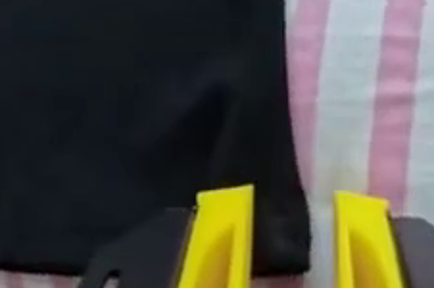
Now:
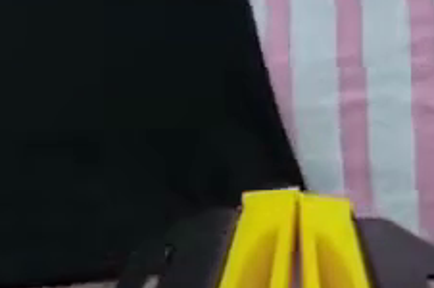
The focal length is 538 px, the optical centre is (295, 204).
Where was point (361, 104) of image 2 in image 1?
[407, 100]
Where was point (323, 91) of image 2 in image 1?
[359, 78]
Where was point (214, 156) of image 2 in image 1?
[211, 144]
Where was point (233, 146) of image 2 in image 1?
[236, 135]
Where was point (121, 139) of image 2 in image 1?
[111, 109]
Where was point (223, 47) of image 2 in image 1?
[247, 11]
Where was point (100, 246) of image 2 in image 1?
[65, 235]
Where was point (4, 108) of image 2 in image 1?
[2, 60]
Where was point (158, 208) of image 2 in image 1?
[135, 200]
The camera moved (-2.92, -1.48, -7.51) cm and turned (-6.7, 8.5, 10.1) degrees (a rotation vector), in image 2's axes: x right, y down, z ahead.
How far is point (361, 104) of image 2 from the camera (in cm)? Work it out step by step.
In image 1: (407, 100)
Lens distortion: small
With the camera's turn undone = (407, 100) rotated by (6.7, -8.5, -10.1) degrees = (302, 24)
Parallax in y = 24 - 104 = -80 px
Pixels from centre = 24 - 204 = -180 px
Depth = (focal length * move down - pixels from centre * move ahead) / parallax = (538 * (-1.48) - (-180) * (-7.51)) / (-80) = (-796.24 - 1351.8) / (-80) = -2148.04 / (-80) = 26.9 cm
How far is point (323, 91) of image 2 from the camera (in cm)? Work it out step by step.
In image 1: (359, 78)
Lens distortion: small
With the camera's turn undone = (359, 78) rotated by (6.7, -8.5, -10.1) degrees = (251, 8)
Parallax in y = 8 - 91 = -83 px
Pixels from centre = 8 - 204 = -196 px
Depth = (focal length * move down - pixels from centre * move ahead) / parallax = (538 * (-1.48) - (-196) * (-7.51)) / (-83) = (-796.24 - 1471.96) / (-83) = -2268.2 / (-83) = 27.3 cm
